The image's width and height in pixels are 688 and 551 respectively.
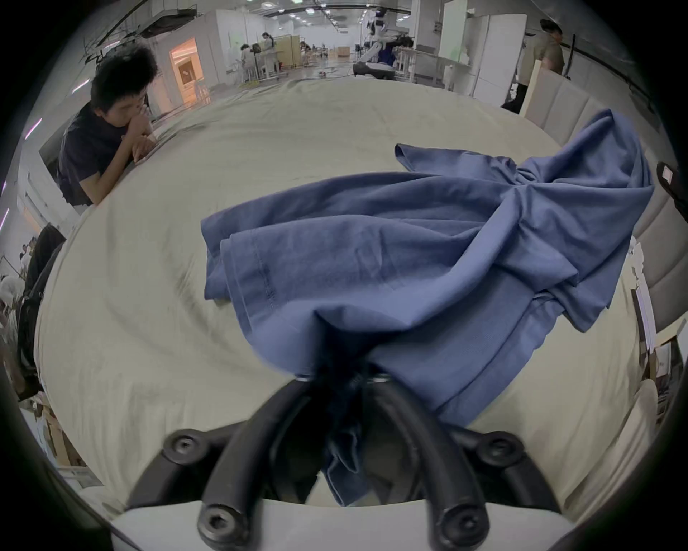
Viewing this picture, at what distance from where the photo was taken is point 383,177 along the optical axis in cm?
16.3

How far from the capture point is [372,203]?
158 mm

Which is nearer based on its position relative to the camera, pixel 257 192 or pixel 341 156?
pixel 257 192

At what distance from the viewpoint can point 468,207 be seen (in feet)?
0.535

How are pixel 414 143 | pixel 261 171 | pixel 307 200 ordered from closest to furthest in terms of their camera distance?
pixel 307 200
pixel 261 171
pixel 414 143

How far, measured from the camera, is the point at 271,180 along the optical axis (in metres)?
0.182

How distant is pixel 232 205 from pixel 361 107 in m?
0.321

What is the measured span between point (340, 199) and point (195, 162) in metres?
0.252

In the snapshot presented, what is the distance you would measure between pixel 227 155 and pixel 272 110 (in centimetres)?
19.8

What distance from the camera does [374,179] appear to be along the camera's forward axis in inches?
6.39

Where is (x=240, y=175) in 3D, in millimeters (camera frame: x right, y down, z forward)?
(-115, -111, 190)

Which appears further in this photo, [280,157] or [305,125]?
[305,125]

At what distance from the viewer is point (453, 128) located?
0.274m

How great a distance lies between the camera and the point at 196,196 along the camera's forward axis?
17.7 cm

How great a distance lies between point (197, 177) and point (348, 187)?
20.0cm

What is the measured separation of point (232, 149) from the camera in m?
0.226

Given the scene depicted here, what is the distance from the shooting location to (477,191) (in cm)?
15.8

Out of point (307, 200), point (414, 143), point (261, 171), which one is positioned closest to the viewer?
point (307, 200)

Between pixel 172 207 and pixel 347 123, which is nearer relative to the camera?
pixel 172 207

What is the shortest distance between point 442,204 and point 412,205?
30mm

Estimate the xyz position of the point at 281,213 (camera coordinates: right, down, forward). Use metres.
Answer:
(-0.050, -0.049, 0.152)

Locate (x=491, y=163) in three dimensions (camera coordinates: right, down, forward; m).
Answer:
(0.196, -0.151, 0.199)

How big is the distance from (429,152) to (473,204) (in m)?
0.094
